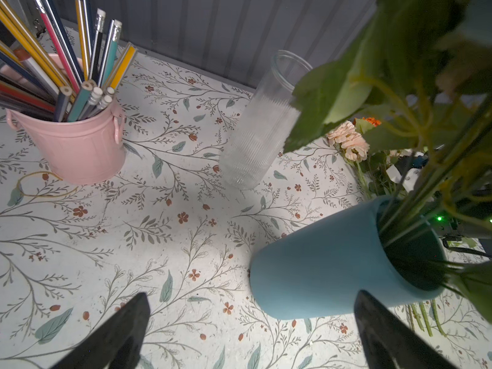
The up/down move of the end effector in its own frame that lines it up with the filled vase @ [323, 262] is 47 millimeters down.
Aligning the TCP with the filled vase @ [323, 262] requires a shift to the right.
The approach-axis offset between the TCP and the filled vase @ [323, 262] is 69 millimeters.
